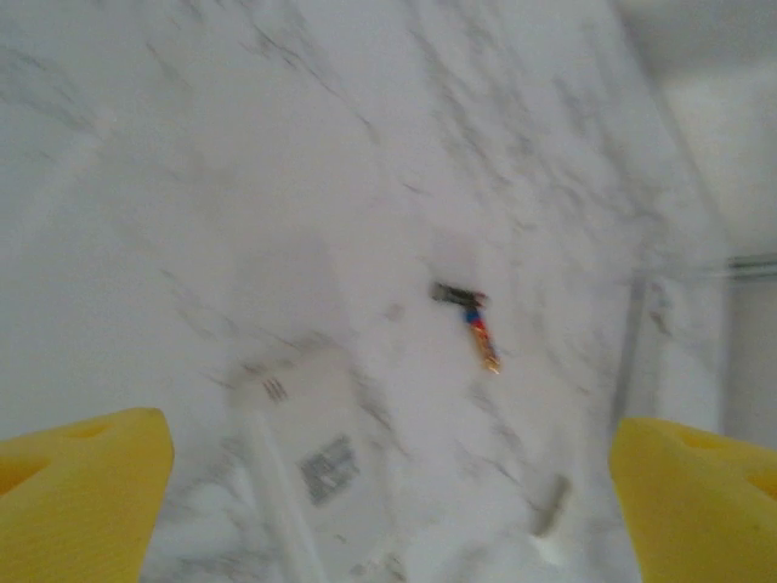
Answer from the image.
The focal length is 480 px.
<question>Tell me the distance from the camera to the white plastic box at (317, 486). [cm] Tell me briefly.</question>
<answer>19.4 centimeters or so.</answer>
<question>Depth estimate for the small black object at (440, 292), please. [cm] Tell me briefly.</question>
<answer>Approximately 27.0 centimeters.</answer>
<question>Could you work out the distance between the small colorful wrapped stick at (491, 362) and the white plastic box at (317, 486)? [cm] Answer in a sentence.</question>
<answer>My estimate is 14.4 centimeters.</answer>
